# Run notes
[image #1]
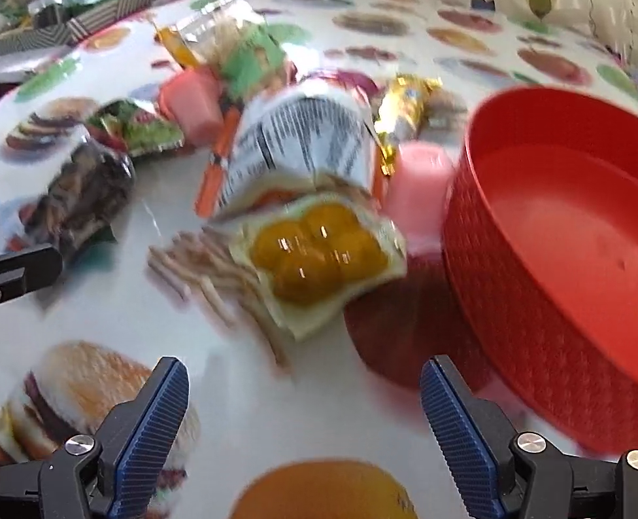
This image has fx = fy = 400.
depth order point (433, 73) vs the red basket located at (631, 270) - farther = point (433, 73)
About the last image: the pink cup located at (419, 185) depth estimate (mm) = 173
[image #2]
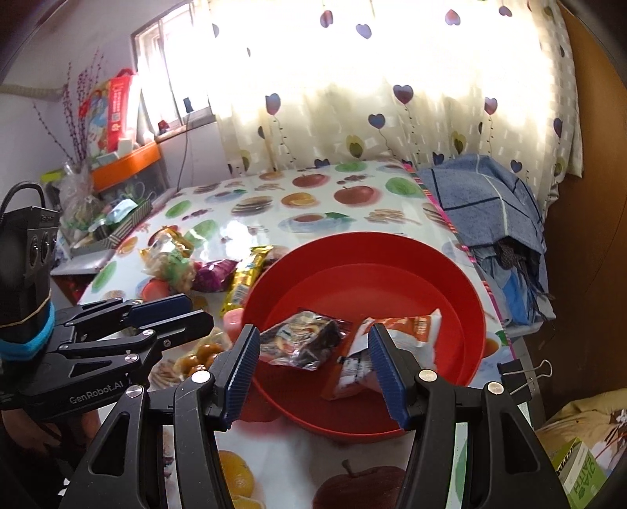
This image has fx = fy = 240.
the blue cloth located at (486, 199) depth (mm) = 459
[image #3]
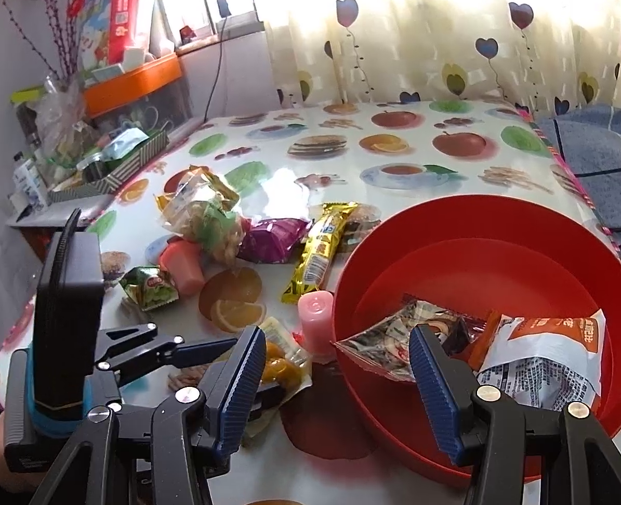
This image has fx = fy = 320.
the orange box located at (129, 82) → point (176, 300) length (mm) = 643
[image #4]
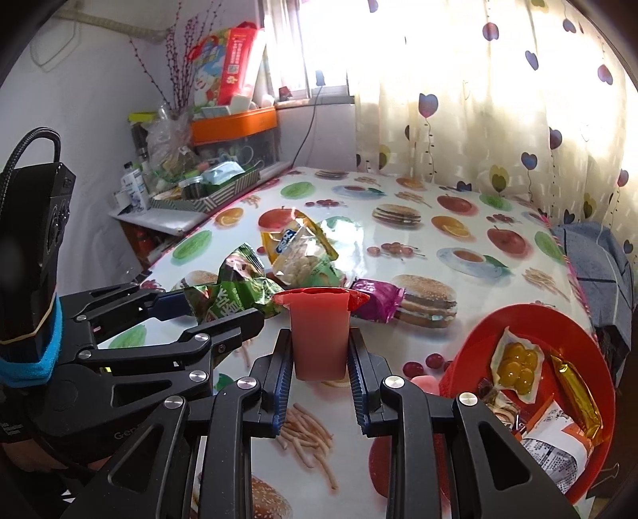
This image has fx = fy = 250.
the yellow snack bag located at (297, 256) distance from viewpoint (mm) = 252
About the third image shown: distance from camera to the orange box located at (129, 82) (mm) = 614
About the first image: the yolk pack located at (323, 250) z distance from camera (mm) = 169
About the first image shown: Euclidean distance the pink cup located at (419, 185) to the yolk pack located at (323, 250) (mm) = 52
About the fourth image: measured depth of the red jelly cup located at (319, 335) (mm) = 107
